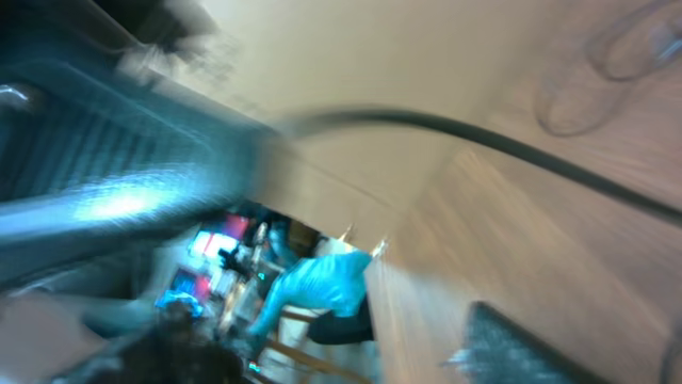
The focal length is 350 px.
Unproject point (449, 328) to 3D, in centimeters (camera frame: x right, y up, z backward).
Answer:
(18.0, -22.2, -55.7)

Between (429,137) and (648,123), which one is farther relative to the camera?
(429,137)

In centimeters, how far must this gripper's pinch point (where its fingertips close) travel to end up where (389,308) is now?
67.8

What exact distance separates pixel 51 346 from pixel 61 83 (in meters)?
0.223

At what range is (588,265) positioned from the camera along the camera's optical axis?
411 millimetres

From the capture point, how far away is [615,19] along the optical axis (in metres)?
0.552

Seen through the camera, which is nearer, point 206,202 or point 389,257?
point 206,202

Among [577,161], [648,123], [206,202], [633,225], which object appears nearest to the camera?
[206,202]

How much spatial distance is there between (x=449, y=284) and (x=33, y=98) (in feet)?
2.021

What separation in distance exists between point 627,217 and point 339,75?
554mm

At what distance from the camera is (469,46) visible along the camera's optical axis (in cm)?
73.1

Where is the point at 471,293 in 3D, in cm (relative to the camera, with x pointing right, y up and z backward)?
(21.3, -16.5, -55.0)

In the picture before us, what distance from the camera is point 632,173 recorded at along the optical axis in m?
0.415

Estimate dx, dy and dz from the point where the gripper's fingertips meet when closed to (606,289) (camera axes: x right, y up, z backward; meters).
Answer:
(0.300, -0.076, -0.287)

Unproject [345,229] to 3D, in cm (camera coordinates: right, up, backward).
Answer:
(2.0, -10.2, -90.0)

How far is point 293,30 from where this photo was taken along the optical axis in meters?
0.701

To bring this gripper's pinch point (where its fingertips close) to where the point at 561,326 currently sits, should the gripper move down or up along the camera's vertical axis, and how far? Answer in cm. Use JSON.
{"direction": "down", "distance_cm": 12.6}

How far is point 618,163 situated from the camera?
0.436 meters

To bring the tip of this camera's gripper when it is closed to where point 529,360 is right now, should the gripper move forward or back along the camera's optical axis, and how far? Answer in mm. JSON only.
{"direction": "back", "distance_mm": 28}

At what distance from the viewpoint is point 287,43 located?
71.0 centimetres

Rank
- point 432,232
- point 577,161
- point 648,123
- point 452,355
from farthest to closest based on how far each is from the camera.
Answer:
point 432,232
point 452,355
point 577,161
point 648,123

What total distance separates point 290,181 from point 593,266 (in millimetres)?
611

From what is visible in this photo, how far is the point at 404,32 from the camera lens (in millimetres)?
712

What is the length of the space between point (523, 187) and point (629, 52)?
0.784 ft

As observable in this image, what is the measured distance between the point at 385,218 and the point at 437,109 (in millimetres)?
296

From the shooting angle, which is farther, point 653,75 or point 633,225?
point 653,75

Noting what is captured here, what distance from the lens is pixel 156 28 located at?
0.452 ft
